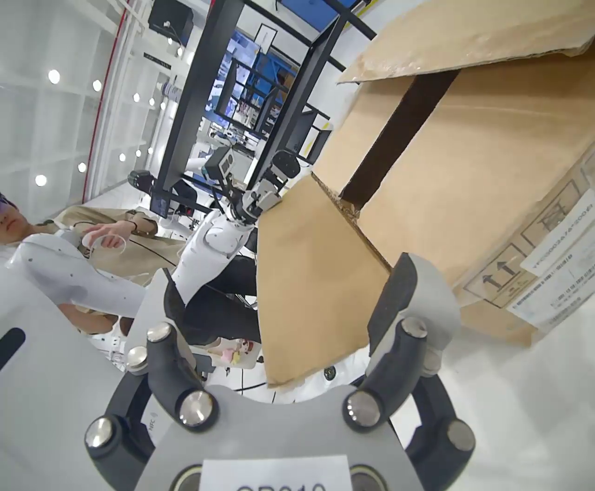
1. From the camera, how far is pixel (532,314)? Answer in a sentence.
It's about 16.1 cm away.
2. Pixel (209,27) is how far from the camera? Tell me briefly.
Maybe 59.8 cm.
3. Depth check: which is nearer the camera, pixel (467,467) or pixel (172,157)? Answer in a sentence.
It looks like pixel (467,467) is nearer.
4. Is pixel (215,468) further back in the scene than pixel (59,255)?
no
5. what is distance of pixel (319,42) to the camera
Answer in a sentence.
I'd say 79.9 cm.
6. What distance separates pixel (59,255) from pixel (532,314)? Tell me briefly.
About 72.3 cm.
